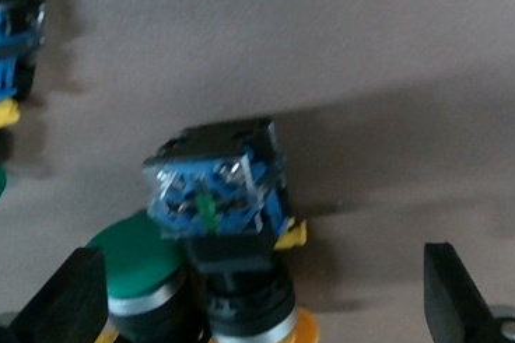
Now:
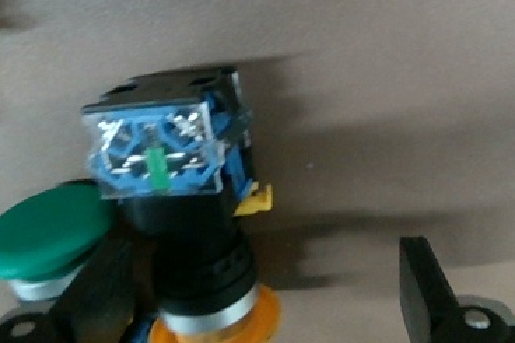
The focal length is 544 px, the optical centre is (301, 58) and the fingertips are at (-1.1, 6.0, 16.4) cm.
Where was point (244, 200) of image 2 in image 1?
[281, 236]
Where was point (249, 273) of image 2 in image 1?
[289, 299]
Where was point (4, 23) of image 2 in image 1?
[73, 85]
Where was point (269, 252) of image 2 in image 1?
[307, 275]
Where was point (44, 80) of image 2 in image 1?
[108, 132]
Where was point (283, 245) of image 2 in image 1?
[318, 272]
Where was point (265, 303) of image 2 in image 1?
[304, 324]
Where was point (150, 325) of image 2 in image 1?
out of view
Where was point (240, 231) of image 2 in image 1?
[279, 263]
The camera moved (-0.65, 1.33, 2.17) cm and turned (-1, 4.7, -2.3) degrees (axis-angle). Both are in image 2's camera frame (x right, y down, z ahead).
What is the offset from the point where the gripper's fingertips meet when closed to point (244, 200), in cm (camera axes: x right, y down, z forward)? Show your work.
Match in image 1: (281, 236)
Lens distortion: small
With the camera's turn undone = (281, 236) rotated by (1, -4.7, 2.3) degrees = (229, 225)
Disparity in y = 225 - 200 = 25 px
Pixels from centre = 225 - 58 = 167 px
Depth = (focal length × move down - pixels from centre × move ahead) / disparity = (544 × 1.33 - 167 × 2.17) / 25 = (723.52 - 362.39) / 25 = 361.13 / 25 = 14.4 cm
Right of the camera = (x - centre x) × depth / focal length = (244 - 301) × 14.4 / 544 = -1.5 cm
Down from the camera = (y - centre y) × depth / focal length = (200 - 58) × 14.4 / 544 = 3.8 cm
From the fingertips = (right, down, depth) - fingertips = (-1.5, 3.8, 14.4) - (-1.1, 6.0, 16.4) = (-0.4, -2.2, -2.0) cm
Between the fingers? no
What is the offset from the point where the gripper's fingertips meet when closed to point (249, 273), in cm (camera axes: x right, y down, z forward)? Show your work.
Match in image 1: (289, 299)
Lens distortion: small
With the camera's turn undone = (289, 299) rotated by (1, -4.7, 2.3) degrees = (235, 288)
Disparity in y = 288 - 273 = 15 px
Pixels from centre = 288 - 58 = 230 px
Depth = (focal length × move down - pixels from centre × move ahead) / disparity = (544 × 1.33 - 230 × 2.17) / 15 = (723.52 - 499.1) / 15 = 224.42 / 15 = 15.0 cm
Right of the camera = (x - centre x) × depth / focal length = (249 - 301) × 15.0 / 544 = -1.4 cm
Down from the camera = (y - centre y) × depth / focal length = (273 - 58) × 15.0 / 544 = 5.9 cm
From the fingertips = (right, down, depth) - fingertips = (-1.4, 5.9, 15.0) - (-1.1, 6.0, 16.4) = (-0.3, -0.1, -1.4) cm
Between the fingers? yes
